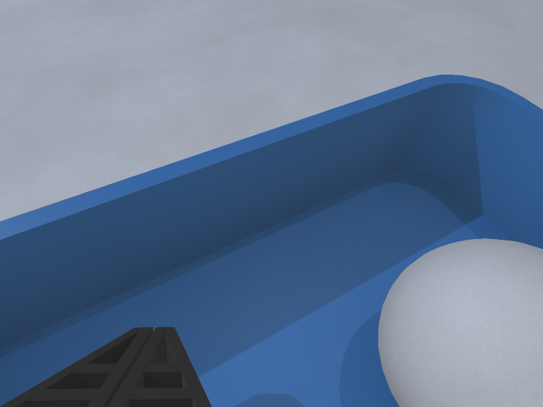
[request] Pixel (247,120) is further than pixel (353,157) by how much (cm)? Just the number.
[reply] 4.8
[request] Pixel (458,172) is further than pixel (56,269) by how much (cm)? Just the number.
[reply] 5.4
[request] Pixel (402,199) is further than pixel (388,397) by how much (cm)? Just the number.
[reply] 4.5
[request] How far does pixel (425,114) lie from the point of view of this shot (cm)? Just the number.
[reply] 12.9
